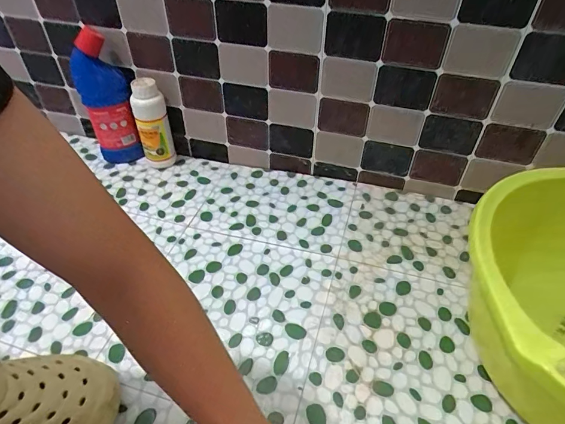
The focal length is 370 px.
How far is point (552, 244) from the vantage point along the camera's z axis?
552mm

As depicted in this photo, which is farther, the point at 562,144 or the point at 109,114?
the point at 109,114

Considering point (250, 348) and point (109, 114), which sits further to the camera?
point (109, 114)

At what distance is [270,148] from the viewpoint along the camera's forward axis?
842mm

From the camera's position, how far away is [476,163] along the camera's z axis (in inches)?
27.99

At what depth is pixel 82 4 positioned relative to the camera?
0.734 m

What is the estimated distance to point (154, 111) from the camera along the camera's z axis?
0.791 metres

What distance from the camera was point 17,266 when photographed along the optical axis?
26.55 inches

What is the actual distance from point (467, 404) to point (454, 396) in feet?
0.055

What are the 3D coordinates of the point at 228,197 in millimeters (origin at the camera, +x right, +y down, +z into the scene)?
(-117, -32, 808)

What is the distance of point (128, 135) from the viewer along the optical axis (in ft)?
2.820

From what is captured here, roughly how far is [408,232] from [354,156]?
19.1cm

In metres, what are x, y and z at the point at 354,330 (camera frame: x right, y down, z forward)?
(0.109, 0.181, 0.570)

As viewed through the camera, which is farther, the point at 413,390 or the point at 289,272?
the point at 289,272

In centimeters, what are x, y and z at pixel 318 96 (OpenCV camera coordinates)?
(6.7, -21.8, 70.2)

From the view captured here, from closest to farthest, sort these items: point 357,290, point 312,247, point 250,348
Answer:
point 250,348 → point 357,290 → point 312,247

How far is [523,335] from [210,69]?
0.694 m

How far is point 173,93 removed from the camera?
2.673ft

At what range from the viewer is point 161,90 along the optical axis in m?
0.822

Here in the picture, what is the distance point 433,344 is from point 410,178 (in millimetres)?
355

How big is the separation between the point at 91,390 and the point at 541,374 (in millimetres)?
486

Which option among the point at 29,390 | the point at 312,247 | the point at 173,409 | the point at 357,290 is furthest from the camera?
the point at 312,247

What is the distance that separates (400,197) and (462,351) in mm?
335
